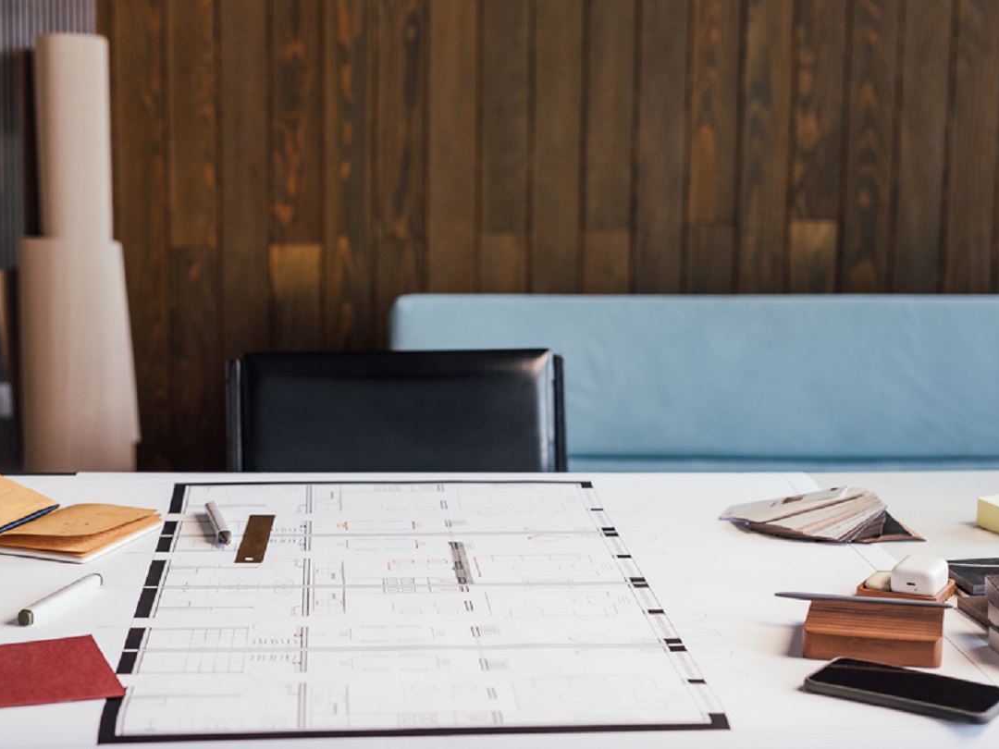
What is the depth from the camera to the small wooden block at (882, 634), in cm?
96.1
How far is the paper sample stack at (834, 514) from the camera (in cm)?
131.7
